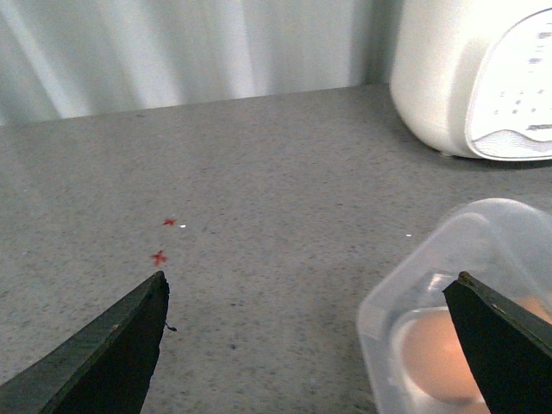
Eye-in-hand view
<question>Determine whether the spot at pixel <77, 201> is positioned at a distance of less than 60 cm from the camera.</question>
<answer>Yes</answer>
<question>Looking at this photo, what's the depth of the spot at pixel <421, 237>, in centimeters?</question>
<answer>28.8</answer>
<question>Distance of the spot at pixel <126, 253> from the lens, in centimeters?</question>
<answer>30.5</answer>
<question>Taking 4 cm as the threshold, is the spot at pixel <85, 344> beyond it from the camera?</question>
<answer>Yes</answer>
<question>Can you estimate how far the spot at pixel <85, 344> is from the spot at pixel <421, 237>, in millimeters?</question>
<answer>272</answer>
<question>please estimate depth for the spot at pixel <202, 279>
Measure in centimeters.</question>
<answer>27.4</answer>
